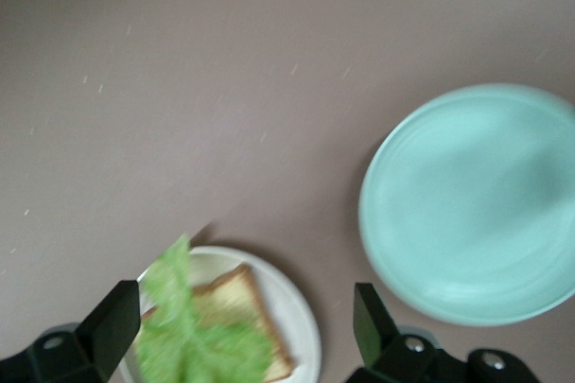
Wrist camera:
Input: Can you tell how far the plate at (296, 308) is from the camera? [cm]
Output: 34.5
Input: My fingers vs the plate at (296, 308): how far apart, left to right? [cm]
Output: 3.3 right
Input: To get the plate at (296, 308) straight ahead of the gripper, up or down in its camera view?
Output: down
